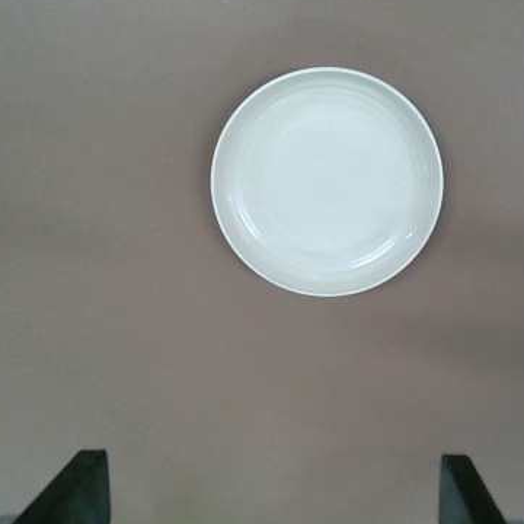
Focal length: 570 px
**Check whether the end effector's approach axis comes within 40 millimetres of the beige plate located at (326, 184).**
nope

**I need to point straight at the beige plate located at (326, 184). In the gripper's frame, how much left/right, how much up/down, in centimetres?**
right 2 and up 9

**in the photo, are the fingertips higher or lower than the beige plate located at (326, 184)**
lower

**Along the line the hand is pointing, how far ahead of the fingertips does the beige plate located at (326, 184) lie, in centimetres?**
35

